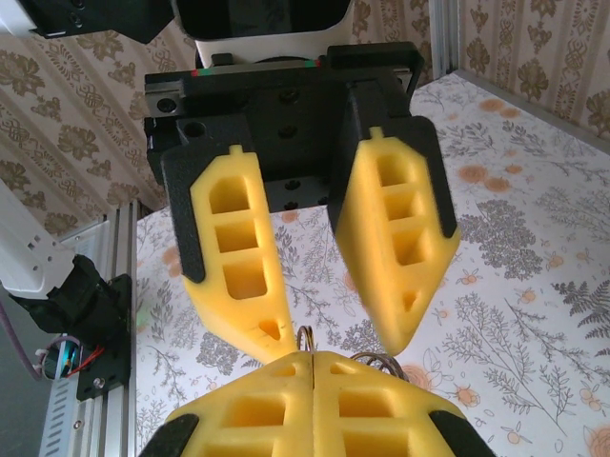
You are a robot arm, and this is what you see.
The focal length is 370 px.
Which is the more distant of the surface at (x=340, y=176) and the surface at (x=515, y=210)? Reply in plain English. I'd go with the surface at (x=515, y=210).
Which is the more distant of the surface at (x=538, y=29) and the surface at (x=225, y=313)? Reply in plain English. I'd go with the surface at (x=538, y=29).
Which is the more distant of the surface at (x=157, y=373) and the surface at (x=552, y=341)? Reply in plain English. I'd go with the surface at (x=157, y=373).
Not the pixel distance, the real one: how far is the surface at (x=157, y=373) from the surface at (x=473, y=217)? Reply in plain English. ~18.3 inches
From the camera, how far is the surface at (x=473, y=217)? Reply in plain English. The surface at (x=473, y=217) sits about 19.6 inches away.
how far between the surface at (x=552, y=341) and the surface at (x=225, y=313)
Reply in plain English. Around 15.4 inches.
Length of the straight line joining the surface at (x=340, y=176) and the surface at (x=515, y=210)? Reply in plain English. They're about 17.1 inches apart.
